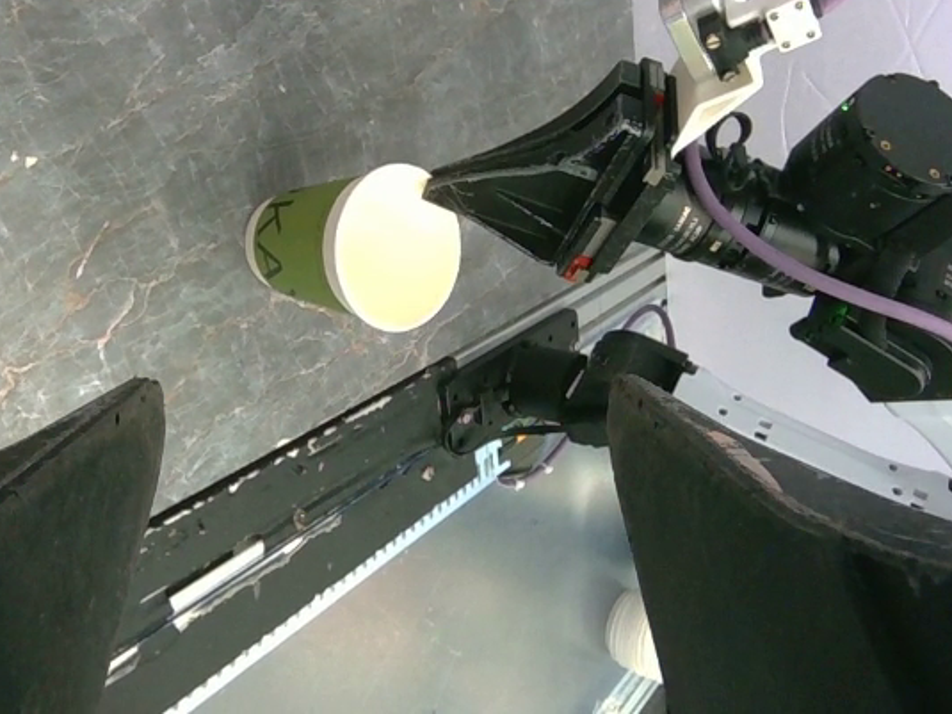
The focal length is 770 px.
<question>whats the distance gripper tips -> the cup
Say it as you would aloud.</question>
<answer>Two hundred forty millimetres</answer>
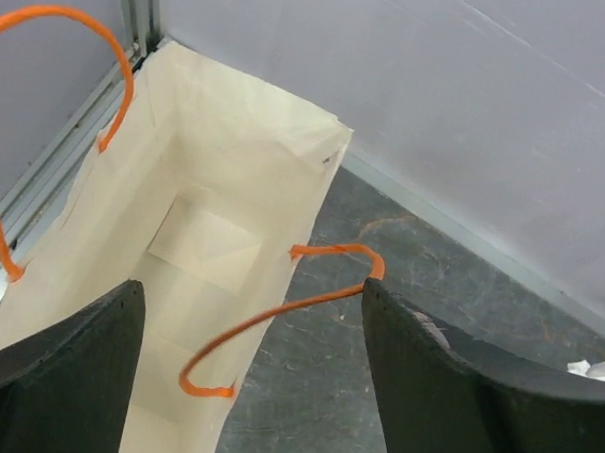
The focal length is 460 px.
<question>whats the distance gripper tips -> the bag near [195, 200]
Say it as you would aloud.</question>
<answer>Three hundred sixty-one millimetres</answer>
